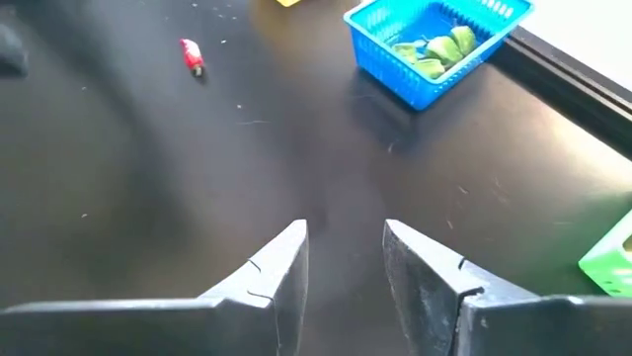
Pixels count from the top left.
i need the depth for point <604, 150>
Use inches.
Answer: Around 11.8 in.
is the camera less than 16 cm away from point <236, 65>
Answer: No.
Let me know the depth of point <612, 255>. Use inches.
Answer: Looks like 8.4 in.
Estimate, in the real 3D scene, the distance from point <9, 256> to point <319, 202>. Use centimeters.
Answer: I get 25.5 cm.
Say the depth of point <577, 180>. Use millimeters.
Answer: Around 287 mm.
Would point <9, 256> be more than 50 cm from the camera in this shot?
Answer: No.
